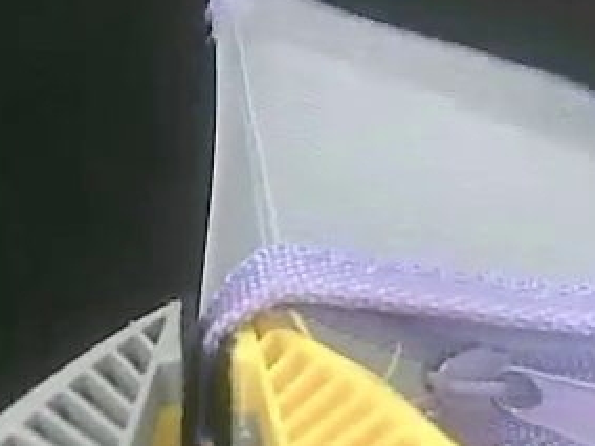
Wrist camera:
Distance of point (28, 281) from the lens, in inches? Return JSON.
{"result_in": 11.8}
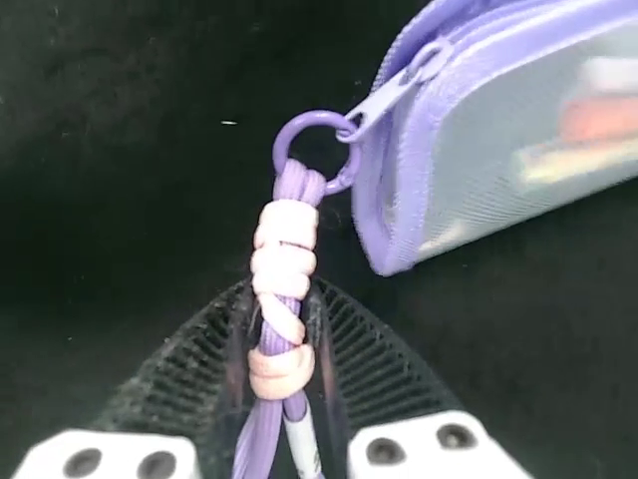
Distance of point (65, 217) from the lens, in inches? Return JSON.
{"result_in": 7.5}
